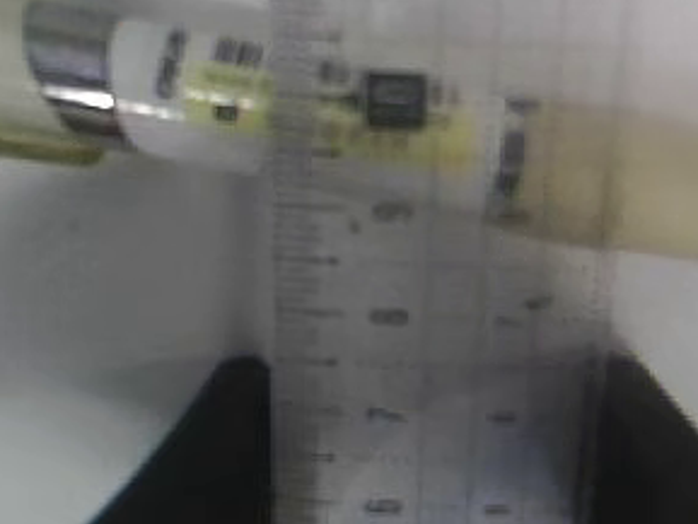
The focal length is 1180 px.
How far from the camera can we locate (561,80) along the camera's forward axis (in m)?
0.098

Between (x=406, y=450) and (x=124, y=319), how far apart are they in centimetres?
3.0

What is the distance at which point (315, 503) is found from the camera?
11.6cm

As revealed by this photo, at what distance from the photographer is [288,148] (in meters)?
0.100

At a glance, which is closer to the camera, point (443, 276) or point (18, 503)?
point (443, 276)

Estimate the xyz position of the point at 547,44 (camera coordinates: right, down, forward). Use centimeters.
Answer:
(1.6, -1.8, 9.7)

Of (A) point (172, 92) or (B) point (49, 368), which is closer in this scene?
(A) point (172, 92)

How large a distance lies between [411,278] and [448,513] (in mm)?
25

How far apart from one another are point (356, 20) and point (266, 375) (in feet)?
0.123

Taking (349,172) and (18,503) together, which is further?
(18,503)

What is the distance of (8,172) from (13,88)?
0.014 metres

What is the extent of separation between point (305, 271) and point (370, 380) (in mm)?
12

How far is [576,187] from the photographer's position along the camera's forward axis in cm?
10.0

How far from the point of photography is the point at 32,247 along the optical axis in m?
0.115

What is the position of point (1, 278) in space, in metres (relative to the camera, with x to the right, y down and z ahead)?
(-0.033, 0.001, 0.117)

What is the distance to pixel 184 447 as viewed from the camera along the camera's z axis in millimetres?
102

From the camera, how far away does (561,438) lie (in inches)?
4.42

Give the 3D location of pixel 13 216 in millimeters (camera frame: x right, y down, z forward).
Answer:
(-31, -4, 114)

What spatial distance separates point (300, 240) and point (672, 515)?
38 mm

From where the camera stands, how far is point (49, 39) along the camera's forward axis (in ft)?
0.322

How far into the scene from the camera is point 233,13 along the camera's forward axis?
0.335ft
